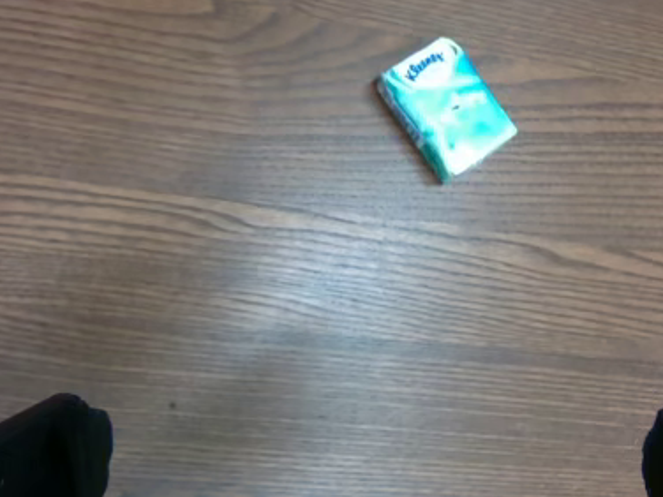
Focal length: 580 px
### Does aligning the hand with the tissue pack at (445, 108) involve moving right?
Yep

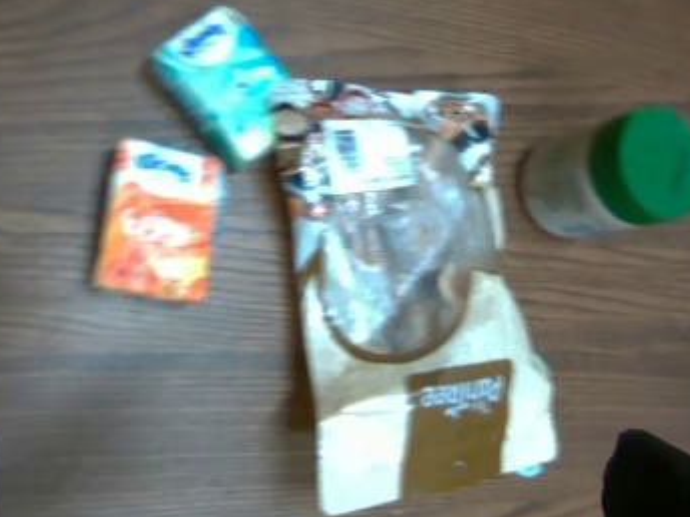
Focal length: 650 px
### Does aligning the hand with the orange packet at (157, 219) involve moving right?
Nope

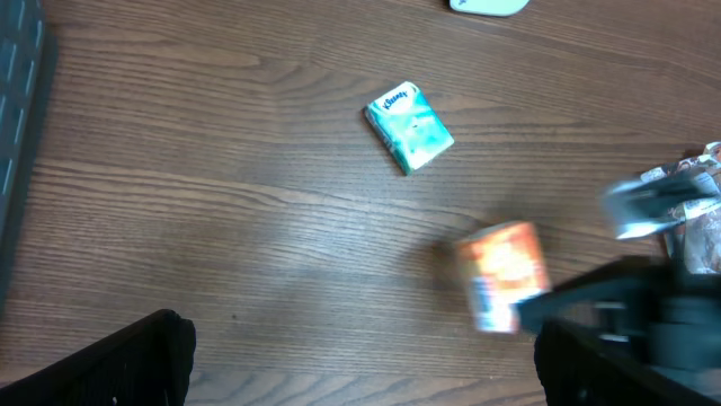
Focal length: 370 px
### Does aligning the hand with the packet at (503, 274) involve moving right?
Yep

